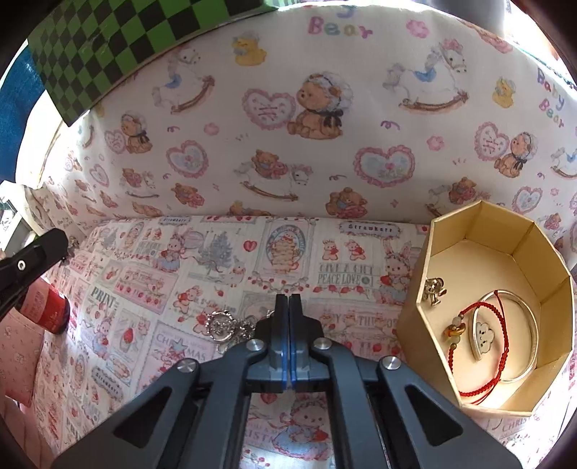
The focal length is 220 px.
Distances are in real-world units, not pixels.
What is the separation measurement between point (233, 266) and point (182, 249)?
0.180 feet

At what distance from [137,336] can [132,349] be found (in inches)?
0.46

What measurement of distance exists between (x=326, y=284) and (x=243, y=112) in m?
0.112

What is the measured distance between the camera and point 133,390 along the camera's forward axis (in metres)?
0.102

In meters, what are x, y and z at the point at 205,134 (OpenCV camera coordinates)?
(-0.052, -0.069, 0.120)

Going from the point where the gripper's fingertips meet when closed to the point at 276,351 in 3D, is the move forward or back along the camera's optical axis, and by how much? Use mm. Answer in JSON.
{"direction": "back", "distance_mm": 54}

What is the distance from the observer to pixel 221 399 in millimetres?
50

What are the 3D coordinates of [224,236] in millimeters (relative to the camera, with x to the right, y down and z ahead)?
(-49, -5, 171)

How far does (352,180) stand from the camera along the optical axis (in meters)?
0.129

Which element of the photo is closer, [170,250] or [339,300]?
[339,300]

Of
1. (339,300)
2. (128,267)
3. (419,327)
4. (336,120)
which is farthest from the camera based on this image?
(128,267)

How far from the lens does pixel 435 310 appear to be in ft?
0.341

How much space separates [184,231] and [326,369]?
165 mm

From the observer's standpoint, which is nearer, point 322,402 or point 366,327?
point 322,402

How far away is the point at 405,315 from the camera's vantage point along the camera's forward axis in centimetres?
9.5

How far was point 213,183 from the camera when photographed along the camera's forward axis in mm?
158

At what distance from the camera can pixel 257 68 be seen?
0.265ft

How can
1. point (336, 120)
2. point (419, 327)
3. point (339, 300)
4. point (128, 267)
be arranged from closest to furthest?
point (419, 327), point (336, 120), point (339, 300), point (128, 267)

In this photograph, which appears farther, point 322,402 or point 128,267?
point 128,267

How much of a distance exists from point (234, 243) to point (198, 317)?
0.062m

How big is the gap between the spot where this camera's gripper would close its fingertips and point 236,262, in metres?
0.051

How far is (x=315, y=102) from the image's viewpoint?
3.66 inches

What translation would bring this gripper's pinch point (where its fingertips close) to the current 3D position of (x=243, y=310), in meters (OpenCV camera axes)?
(-0.028, 0.006, 0.004)

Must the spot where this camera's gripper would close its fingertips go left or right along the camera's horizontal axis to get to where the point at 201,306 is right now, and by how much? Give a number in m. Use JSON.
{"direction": "left", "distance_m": 0.060}

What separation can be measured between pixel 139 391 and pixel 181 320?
0.219ft

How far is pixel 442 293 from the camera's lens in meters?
0.107

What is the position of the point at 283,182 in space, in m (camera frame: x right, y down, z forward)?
(-0.002, -0.041, 0.144)
